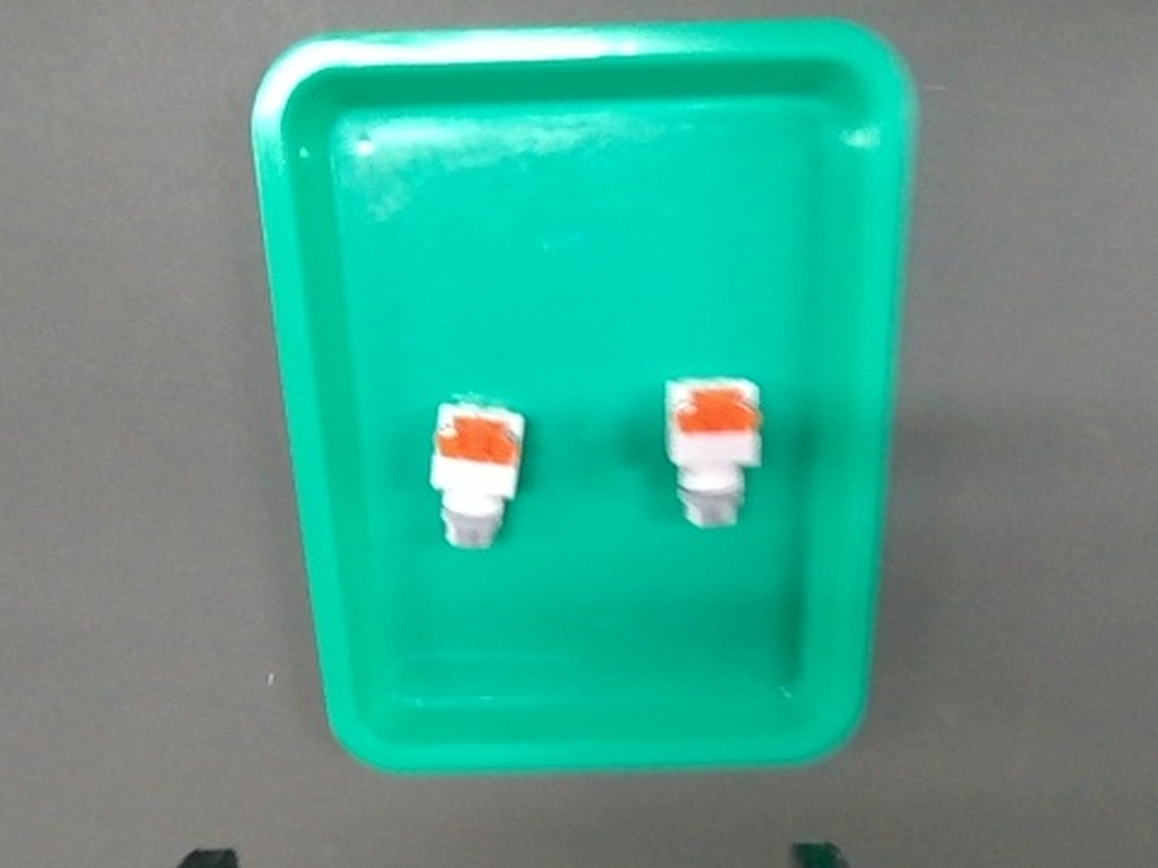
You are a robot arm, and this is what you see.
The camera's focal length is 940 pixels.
> Does a 0.55 meters opening suffice to grasp the green tray across its width? Answer yes or no.
yes
